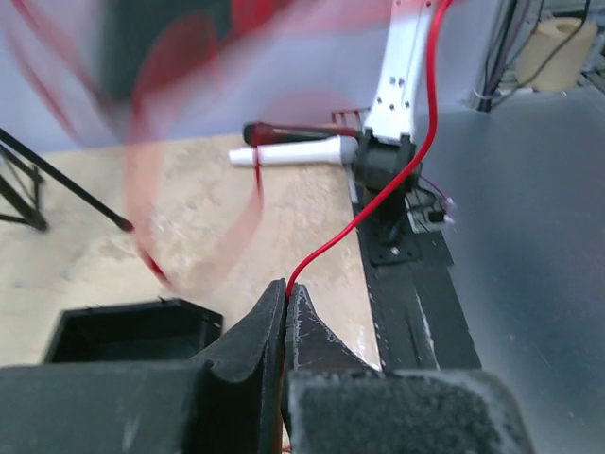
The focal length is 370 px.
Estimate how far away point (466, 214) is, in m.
0.57
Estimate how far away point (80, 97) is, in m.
0.72
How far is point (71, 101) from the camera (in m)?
0.72
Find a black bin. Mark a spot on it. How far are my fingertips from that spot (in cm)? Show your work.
Where the fingertips would meet: at (288, 291), depth ≈ 14.8 cm
Black bin: at (161, 330), depth ≈ 45.8 cm
Ahead = object depth - fingertip depth = 45.8 - 14.8 = 31.0 cm
Right of the fingertips ≈ -17.6 cm
Down from the fingertips ≈ 10.1 cm
Total distance = √(ahead² + right² + down²) = √(31.0² + (-17.6)² + 10.1²) = 37.1 cm
